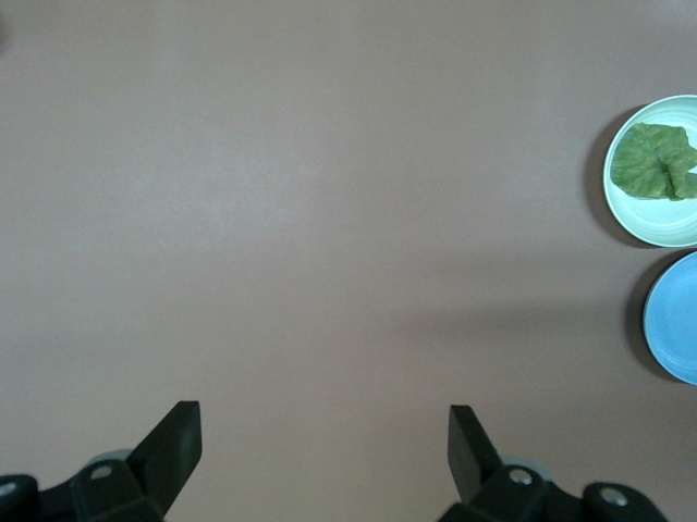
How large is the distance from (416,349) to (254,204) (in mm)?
312

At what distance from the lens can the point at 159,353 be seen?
0.62m

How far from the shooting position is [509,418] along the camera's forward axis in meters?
0.62

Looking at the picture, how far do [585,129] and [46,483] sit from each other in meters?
0.96

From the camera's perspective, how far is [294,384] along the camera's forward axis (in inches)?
24.53

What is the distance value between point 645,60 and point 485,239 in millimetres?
318

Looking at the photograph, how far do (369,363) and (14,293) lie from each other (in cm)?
53.6

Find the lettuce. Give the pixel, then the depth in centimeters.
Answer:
(651, 162), 56.0 centimeters

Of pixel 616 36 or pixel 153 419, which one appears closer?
pixel 616 36

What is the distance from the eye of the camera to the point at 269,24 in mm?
570

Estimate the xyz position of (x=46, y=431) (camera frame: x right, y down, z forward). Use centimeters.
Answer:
(-47.0, 25.5, 64.3)

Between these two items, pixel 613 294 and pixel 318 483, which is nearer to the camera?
pixel 613 294

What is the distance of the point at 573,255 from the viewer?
1.941ft

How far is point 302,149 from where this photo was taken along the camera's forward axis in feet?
1.92

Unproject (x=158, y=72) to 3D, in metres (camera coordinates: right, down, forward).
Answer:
(-0.269, -0.269, 0.581)

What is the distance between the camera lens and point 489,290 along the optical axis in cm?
60.0

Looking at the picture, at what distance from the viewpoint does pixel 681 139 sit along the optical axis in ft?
1.82
